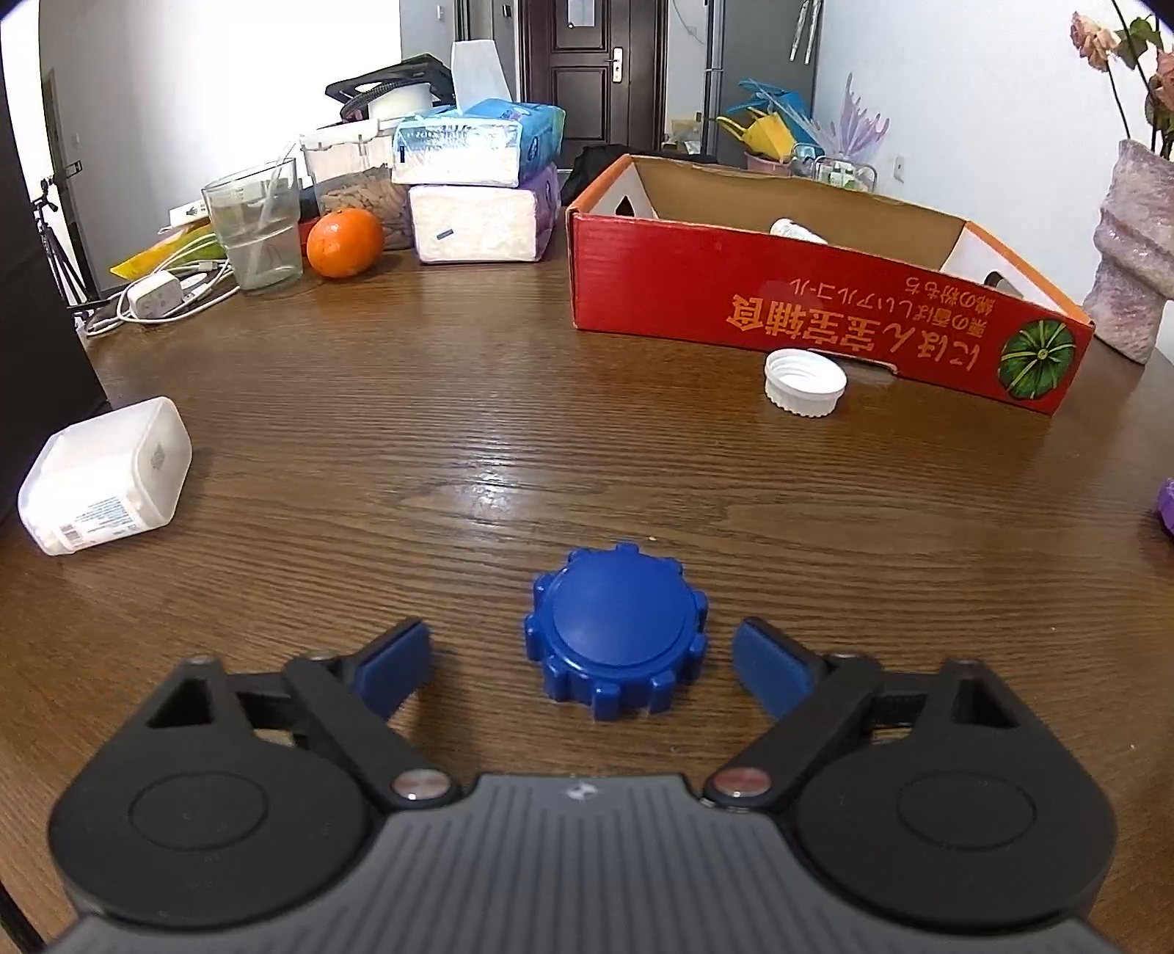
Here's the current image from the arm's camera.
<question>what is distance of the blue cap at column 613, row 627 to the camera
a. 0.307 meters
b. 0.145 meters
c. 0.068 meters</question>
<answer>b</answer>
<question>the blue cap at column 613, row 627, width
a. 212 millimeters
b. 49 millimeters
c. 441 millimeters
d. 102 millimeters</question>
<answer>b</answer>
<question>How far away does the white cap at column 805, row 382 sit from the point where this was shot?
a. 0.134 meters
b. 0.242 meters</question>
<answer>b</answer>
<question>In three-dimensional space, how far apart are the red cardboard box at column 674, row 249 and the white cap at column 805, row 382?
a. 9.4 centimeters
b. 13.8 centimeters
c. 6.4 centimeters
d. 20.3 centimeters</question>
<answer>a</answer>
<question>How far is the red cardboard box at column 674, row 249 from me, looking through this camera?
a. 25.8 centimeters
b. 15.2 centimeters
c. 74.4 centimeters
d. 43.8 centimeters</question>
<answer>a</answer>
